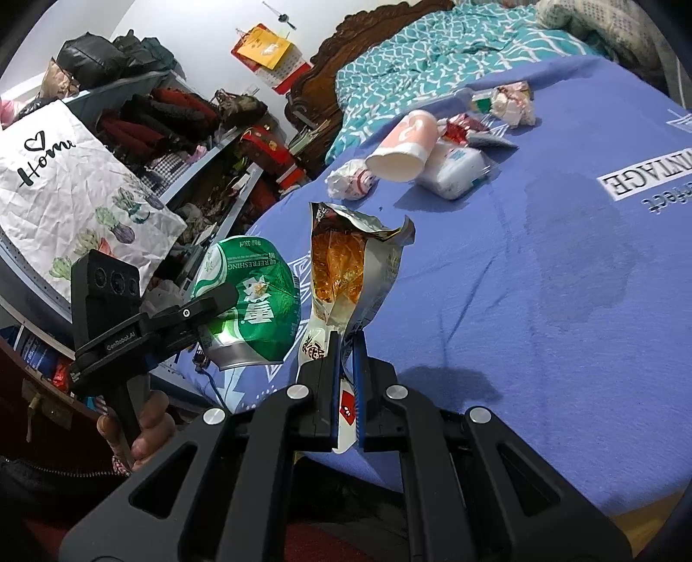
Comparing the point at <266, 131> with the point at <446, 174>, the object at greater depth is the point at <266, 131>.
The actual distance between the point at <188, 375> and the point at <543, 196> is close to 25.6 inches.
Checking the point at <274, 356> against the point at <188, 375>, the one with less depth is the point at <274, 356>.
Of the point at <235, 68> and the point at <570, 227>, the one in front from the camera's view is the point at <570, 227>.
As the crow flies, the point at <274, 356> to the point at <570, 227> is 9.9 inches.
